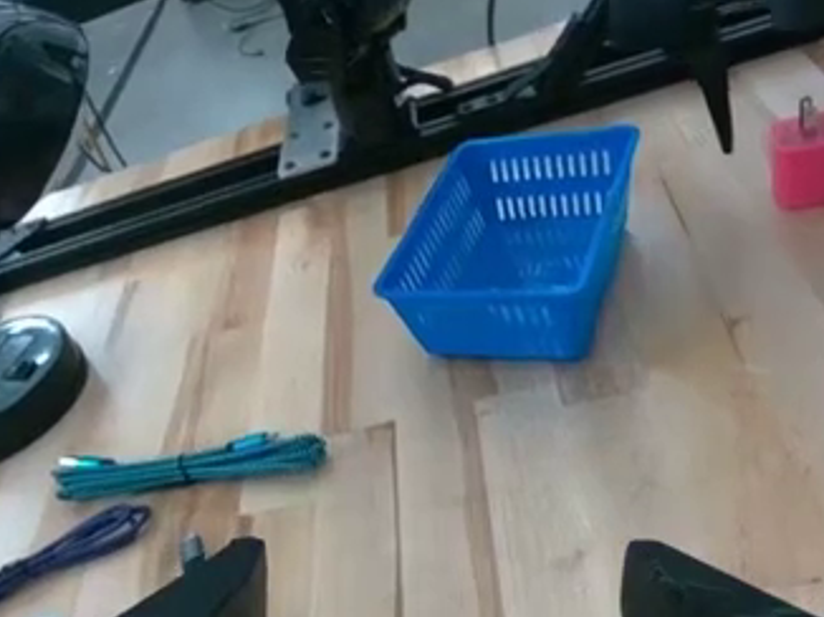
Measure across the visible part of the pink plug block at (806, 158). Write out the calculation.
Real span ~ 5.7 cm
Opposite edges: (806, 97), (806, 208)
Span in the image = 208 - 97 = 111 px
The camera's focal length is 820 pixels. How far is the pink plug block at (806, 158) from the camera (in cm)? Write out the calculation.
Depth = focal length * real span / span in the image = 820 * 5.7 / 111 = 42.1 cm
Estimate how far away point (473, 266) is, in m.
0.503
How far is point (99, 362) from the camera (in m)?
0.570
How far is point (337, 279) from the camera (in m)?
0.546
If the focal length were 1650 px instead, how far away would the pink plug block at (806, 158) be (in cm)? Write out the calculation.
Depth = focal length * real span / span in the image = 1650 * 5.7 / 111 = 84.7 cm
